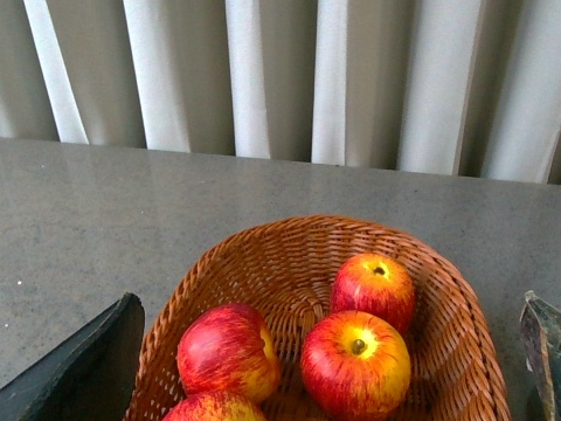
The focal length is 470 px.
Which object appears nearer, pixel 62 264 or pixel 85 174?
pixel 62 264

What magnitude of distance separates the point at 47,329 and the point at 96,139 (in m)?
0.425

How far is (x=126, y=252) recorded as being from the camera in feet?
1.745

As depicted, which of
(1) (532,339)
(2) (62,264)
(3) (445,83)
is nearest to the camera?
(1) (532,339)

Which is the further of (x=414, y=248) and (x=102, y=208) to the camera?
(x=102, y=208)

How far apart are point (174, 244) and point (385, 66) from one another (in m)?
0.366

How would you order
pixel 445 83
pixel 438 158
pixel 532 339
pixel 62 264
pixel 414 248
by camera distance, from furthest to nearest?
pixel 438 158 > pixel 445 83 > pixel 62 264 > pixel 414 248 > pixel 532 339

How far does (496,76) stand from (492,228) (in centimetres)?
21.8

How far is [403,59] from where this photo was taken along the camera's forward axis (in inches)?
25.13

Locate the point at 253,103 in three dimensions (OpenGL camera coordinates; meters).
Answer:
(-0.039, 0.154, -0.674)

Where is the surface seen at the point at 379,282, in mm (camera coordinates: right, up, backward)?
(77, -56, -362)

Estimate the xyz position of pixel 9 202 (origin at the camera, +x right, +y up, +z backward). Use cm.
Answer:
(-36.6, 1.0, -63.0)

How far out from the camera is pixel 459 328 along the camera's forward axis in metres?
0.338

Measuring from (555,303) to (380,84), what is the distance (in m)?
0.355

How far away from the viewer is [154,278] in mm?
489

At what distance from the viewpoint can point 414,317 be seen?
1.320ft

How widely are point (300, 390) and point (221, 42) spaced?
505 mm

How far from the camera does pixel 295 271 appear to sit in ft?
1.507

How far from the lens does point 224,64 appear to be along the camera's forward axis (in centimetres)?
69.5

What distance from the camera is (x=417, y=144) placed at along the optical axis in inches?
26.44

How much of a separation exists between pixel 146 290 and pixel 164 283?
0.019 meters

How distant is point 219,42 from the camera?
672 mm

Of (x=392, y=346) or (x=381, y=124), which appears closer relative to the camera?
(x=392, y=346)
